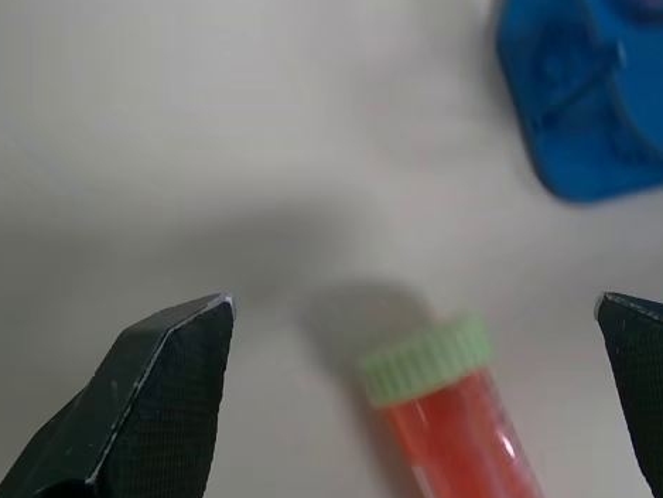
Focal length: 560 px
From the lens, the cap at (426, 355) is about 134 millimetres away.
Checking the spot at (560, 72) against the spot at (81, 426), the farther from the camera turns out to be the spot at (560, 72).
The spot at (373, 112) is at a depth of 177 millimetres.
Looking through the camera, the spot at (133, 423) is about 64 millimetres away.
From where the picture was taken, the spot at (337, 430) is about 148 millimetres away.
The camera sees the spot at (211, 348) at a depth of 90 millimetres.
